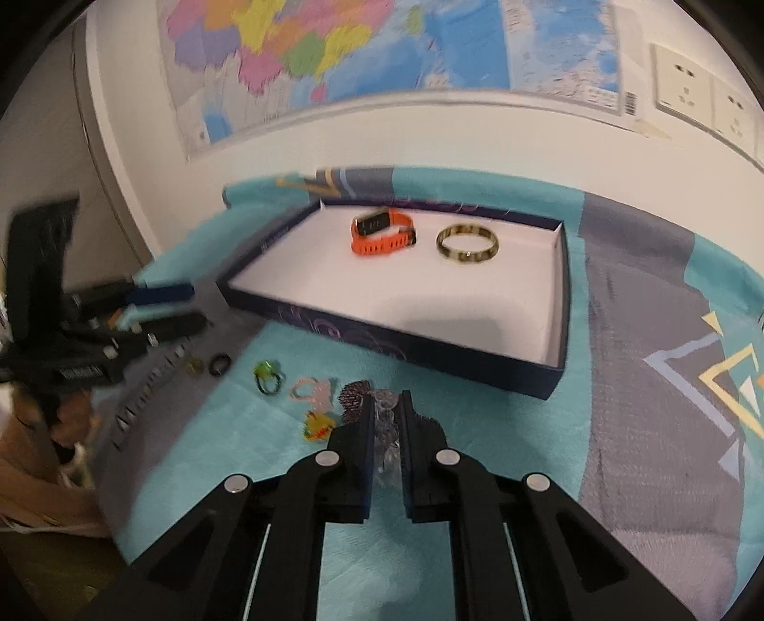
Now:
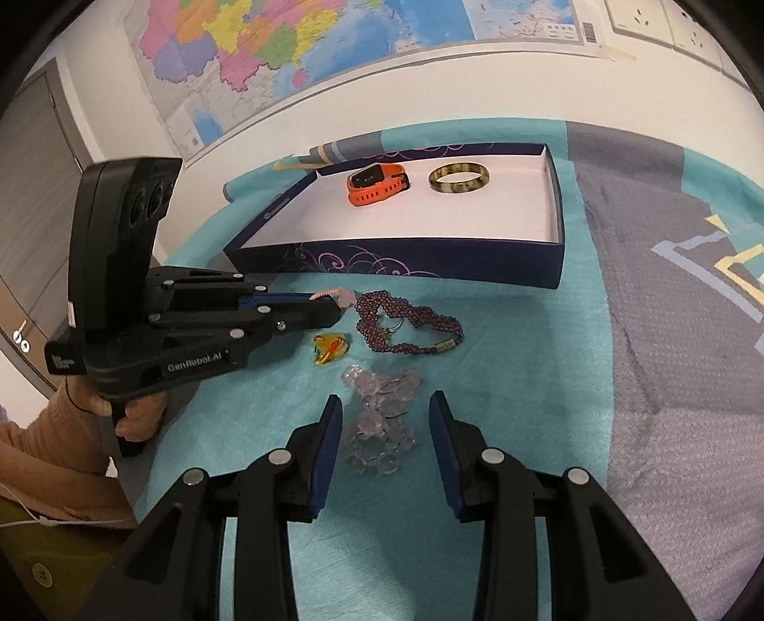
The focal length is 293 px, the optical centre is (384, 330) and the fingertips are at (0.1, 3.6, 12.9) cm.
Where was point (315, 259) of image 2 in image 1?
[311, 322]
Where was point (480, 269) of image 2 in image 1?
[476, 371]
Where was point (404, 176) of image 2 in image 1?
[411, 232]
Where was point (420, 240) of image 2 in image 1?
[419, 337]
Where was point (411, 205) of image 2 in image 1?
[414, 267]
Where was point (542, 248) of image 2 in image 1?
[539, 369]
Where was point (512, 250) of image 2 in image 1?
[509, 363]
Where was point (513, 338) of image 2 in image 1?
[498, 449]
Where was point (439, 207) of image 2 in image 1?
[442, 275]
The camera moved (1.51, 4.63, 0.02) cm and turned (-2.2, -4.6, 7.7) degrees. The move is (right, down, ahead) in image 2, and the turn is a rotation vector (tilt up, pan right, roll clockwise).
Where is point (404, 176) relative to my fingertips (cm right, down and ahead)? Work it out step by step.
In image 1: (411, 232)
Lens distortion: too large to triangulate
Estimated depth: about 27.0 cm
Right of the camera: about 2.0 cm
Down from the camera: about -15.7 cm
From the fingertips = (right, down, depth) - fingertips = (2.0, -15.7, 27.0) - (0.1, 3.6, 12.9) = (1.9, -19.3, 14.1) cm
Between the fingers? no
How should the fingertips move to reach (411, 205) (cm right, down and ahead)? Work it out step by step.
In image 1: (414, 267)
Lens distortion: too large to triangulate
Estimated depth: about 25.3 cm
Right of the camera: about 2.5 cm
Down from the camera: about -11.6 cm
From the fingertips = (right, down, depth) - fingertips = (2.5, -11.6, 25.3) - (0.1, 3.6, 12.9) = (2.4, -15.2, 12.4) cm
Between the fingers? no
